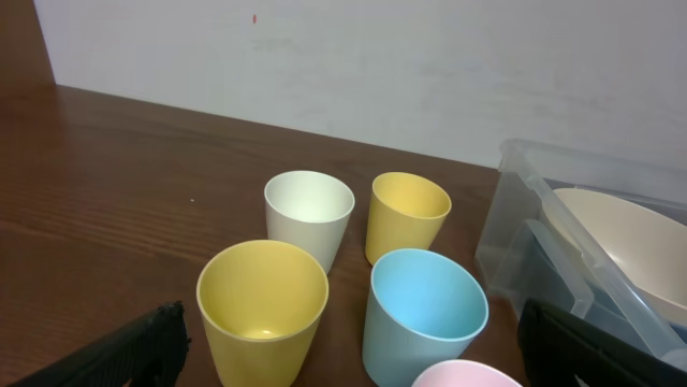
> Tell which is farther away: the point at (348, 346) or the point at (491, 126). Tell me briefly.
The point at (491, 126), by depth.
> Report the depth value at the point at (382, 46). Tell me briefly.
Depth: 513 millimetres.
> Would you say the point at (198, 20) is behind the point at (172, 163), depth-wise, from the camera's view? (yes/no)
Yes
> Measure the point at (557, 144) to the point at (198, 20), straight line. Tell me briefly.
About 597 millimetres, straight-line.
> What distance separates the point at (425, 295) from the camera? Tell me briefly.
Its depth is about 270 millimetres.
> How far is the point at (557, 144) from where the picture was taken? Tell me briefly.
Approximately 562 millimetres.
> From the point at (382, 46), how far is the point at (172, 163)? Tell me briefly.
~338 millimetres
